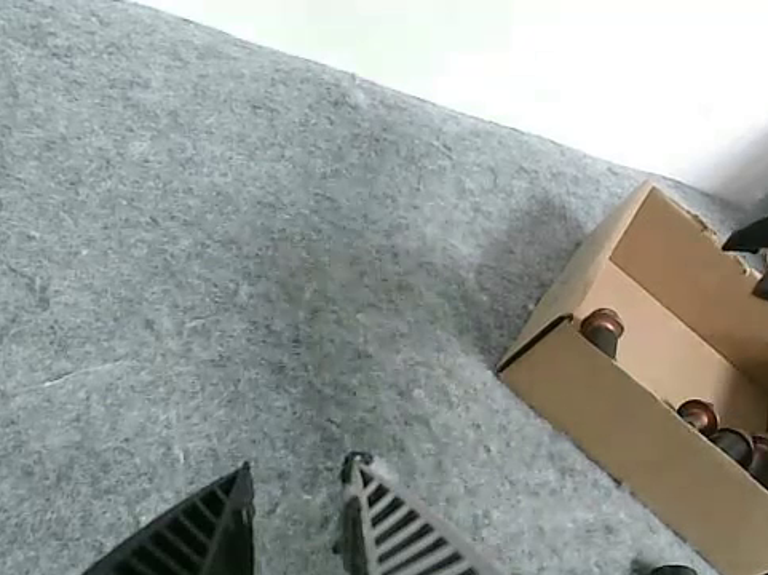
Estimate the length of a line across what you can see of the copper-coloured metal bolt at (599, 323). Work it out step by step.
True span ≈ 1.9 cm
Endpoints: (589, 313), (617, 340)
Span in pixels = √((617 − 589)² + (340 − 313)²) = 39 px
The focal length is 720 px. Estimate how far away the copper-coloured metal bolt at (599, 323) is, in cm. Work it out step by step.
Distance = focal length × true span / span in pixels = 720 × 1.9 / 39 = 35.1 cm
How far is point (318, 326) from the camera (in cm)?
31.6
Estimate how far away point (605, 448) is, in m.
0.331
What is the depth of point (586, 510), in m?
0.321
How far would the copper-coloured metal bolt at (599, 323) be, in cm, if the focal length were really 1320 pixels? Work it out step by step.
Distance = focal length × true span / span in pixels = 1320 × 1.9 / 39 = 64.3 cm
